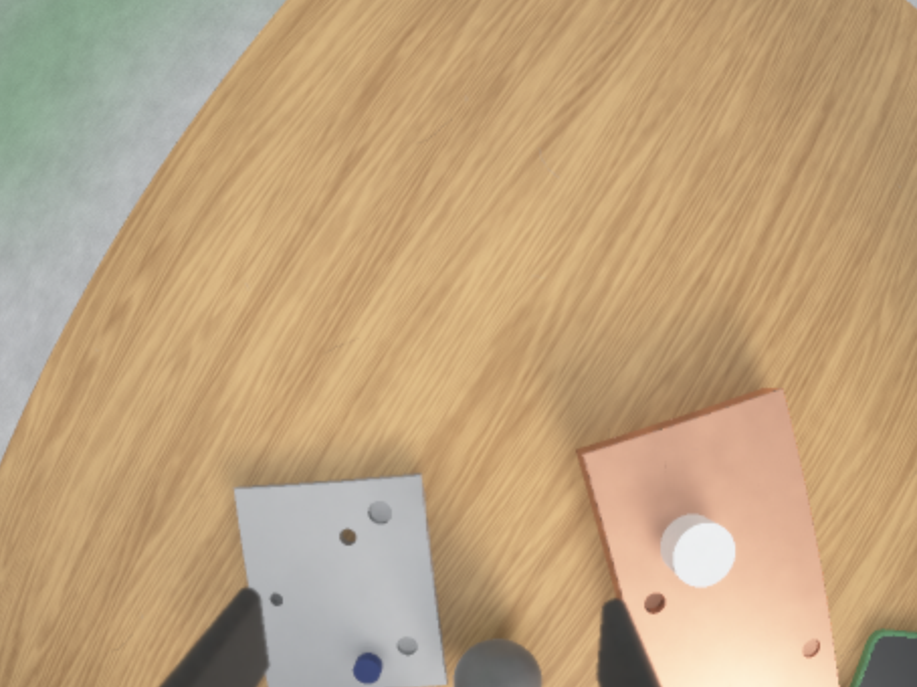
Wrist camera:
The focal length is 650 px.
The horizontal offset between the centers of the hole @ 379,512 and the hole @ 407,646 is 7.0 cm.
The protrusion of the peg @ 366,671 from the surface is 0.9 cm.
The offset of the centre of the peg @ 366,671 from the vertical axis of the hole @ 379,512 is 8.1 cm.
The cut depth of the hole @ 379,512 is 0.7 cm.
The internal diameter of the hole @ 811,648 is 1.1 cm.
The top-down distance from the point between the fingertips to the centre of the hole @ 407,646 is 8.7 cm.
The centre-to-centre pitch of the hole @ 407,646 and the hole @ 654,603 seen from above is 12.2 cm.
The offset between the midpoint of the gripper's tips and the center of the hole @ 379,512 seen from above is 3.9 cm.
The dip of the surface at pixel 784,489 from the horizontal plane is 0 degrees.
